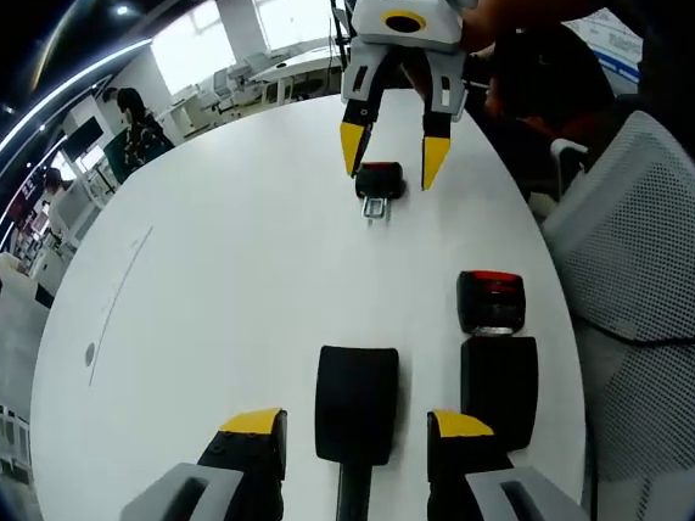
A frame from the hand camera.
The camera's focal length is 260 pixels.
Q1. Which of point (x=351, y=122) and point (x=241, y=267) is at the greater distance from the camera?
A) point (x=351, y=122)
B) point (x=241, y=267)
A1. B)

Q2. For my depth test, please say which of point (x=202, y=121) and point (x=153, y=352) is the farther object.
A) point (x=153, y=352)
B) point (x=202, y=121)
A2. B)

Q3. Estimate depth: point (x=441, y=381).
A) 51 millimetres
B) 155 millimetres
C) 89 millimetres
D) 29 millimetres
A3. B)

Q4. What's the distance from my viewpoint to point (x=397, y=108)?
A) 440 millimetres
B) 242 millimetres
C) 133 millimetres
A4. A)

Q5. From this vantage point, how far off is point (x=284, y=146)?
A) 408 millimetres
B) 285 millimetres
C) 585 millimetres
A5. A)

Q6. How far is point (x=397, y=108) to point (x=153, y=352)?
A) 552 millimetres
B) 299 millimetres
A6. A)

